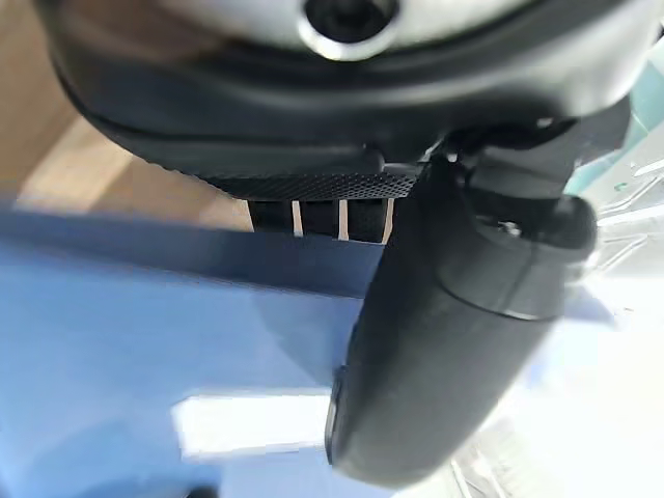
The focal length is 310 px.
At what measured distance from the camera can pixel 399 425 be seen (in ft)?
0.27

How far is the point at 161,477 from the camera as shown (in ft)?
0.54

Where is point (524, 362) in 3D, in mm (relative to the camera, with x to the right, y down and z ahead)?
(36, 21, 65)

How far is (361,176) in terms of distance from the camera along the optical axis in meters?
0.07

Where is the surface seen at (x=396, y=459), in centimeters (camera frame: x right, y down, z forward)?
(1.4, 5.6, 9.0)

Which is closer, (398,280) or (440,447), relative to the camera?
(398,280)

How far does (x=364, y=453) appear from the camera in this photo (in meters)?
0.09

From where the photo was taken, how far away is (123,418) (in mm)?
133

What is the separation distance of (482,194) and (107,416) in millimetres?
163

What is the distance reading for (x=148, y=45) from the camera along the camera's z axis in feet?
0.14

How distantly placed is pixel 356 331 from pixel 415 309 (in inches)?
0.95

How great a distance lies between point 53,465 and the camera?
14.2cm

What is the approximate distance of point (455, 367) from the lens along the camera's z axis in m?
0.07

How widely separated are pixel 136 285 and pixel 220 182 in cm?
4.4

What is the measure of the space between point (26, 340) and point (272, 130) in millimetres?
113

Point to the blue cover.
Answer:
(156, 341)

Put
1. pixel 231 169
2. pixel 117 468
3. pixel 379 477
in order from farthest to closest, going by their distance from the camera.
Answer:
pixel 117 468 > pixel 379 477 > pixel 231 169
